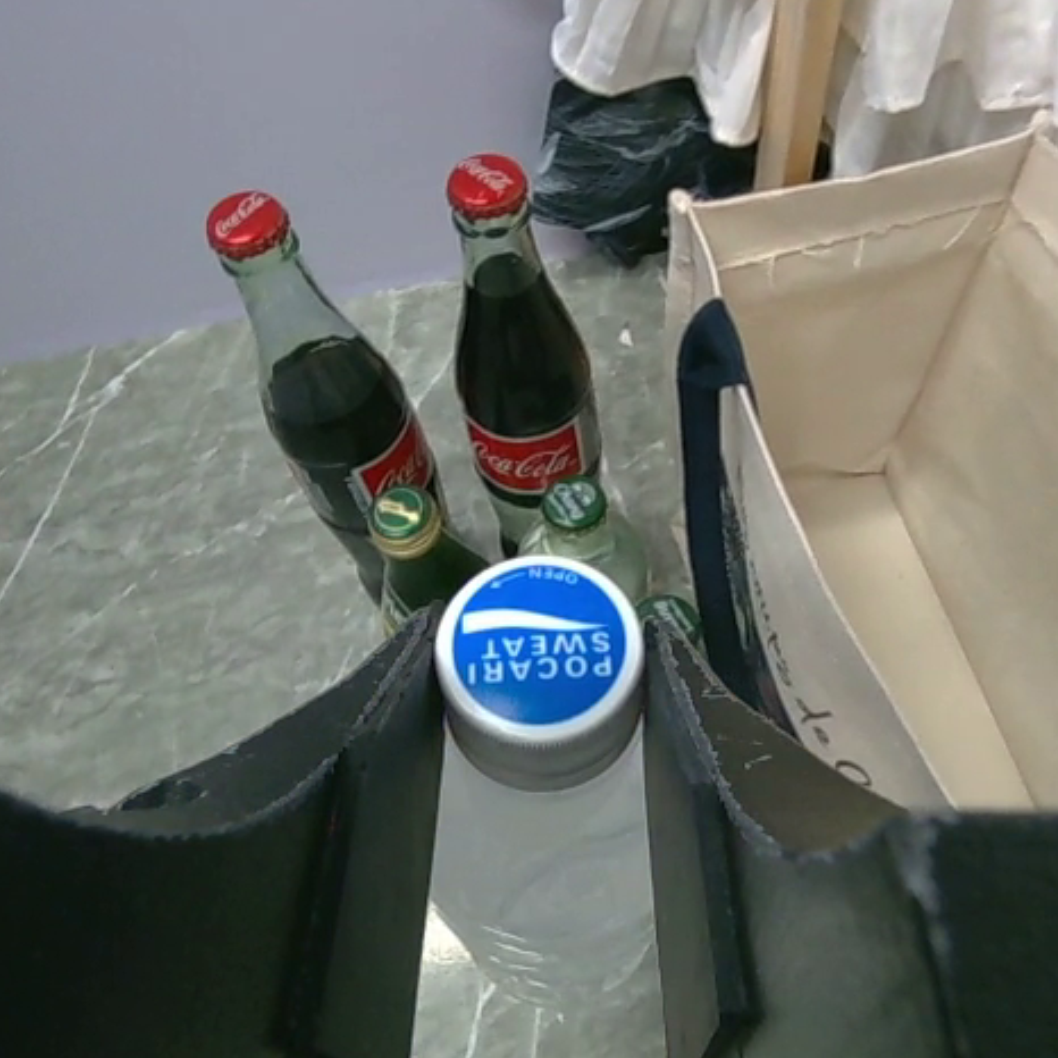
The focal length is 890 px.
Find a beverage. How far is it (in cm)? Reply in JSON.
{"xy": [523, 364], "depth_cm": 36.5}
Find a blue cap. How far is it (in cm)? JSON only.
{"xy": [536, 648], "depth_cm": 12.5}
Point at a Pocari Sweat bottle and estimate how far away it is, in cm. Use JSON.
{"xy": [541, 859], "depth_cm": 15.8}
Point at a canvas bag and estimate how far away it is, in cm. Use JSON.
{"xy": [1002, 468], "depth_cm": 42.5}
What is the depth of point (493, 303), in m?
0.34
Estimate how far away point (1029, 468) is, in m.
0.41
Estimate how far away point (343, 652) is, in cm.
52.6
